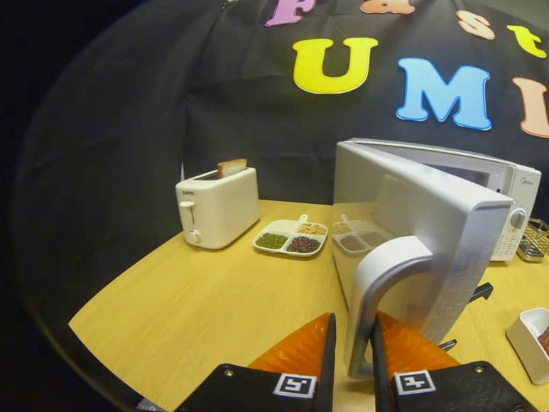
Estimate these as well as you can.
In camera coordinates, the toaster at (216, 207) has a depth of 492 millimetres.
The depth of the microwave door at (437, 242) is 91 millimetres.
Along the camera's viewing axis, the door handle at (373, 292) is 98 millimetres out.
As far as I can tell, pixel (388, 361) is 69 millimetres from the camera.
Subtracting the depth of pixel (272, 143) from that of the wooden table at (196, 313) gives -534 millimetres.
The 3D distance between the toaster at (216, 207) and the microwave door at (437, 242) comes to 451 millimetres.
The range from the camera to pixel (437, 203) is 92 millimetres.
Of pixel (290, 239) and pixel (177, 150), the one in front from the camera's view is pixel (290, 239).
